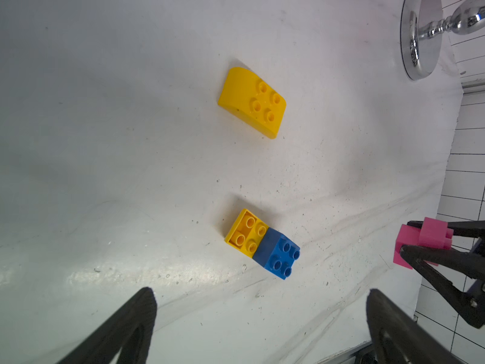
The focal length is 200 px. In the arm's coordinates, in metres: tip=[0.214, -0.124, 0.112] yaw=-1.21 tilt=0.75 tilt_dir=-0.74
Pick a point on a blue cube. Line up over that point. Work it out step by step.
Blue cube: pixel (277, 253)
Where the gripper would land: (187, 234)
Offset right in the image ~ 0.067 m
Offset up in the image ~ -0.023 m
Image right, in the arm's axes = (cos(yaw), sin(yaw)) = (cos(-1.21), sin(-1.21)) = (0.353, -0.936)
Image up, in the arm's axes = (-sin(yaw), cos(yaw)) = (0.936, 0.353)
Move = offset right * image right + offset up * image up = 0.067 * (0.353, -0.936) + (-0.023) * (0.936, 0.353) = (0.002, -0.071) m
New position = tip + move = (0.214, -0.124) + (0.002, -0.071) = (0.216, -0.195) m
Length of the move = sqrt(0.002**2 + (-0.071)**2) = 0.071 m
Lined up before moving (within 0.02 m)? 0.071 >= 0.02, so no
